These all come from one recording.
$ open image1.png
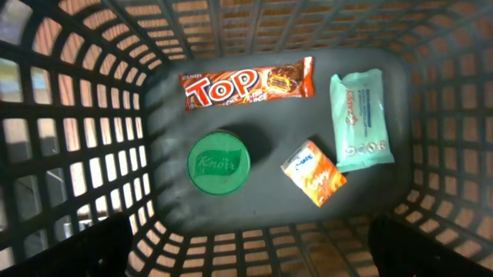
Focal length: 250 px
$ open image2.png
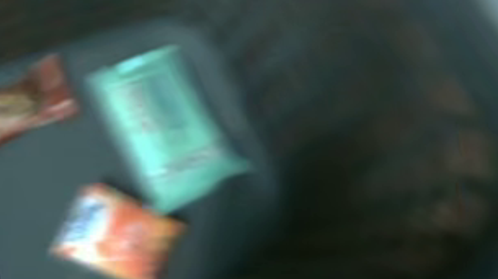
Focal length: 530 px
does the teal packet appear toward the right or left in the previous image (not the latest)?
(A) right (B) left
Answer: (A)
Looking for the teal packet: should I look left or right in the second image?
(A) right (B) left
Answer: (B)
